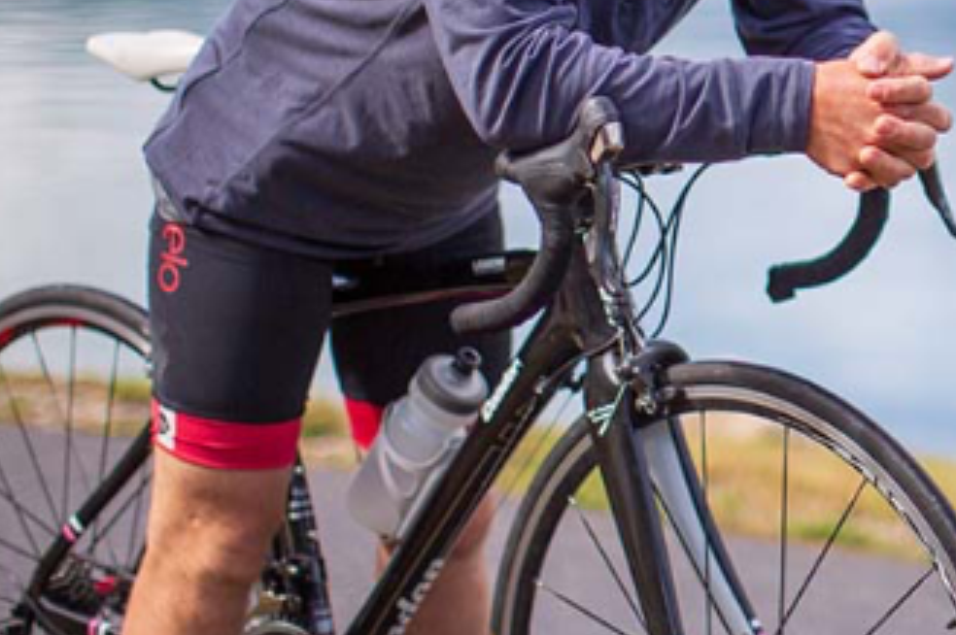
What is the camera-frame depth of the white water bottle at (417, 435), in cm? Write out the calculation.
Edges: (475, 353), (358, 526)
True size across the line of sight ≈ 27.2 cm
Size in pixels = √((475 − 358)² + (526 − 353)²) = 209 px
Focal length ≈ 2320 px
Distance = focal length × true size ÷ size in pixels = 2320 × 27.2 ÷ 209 = 301.9 cm
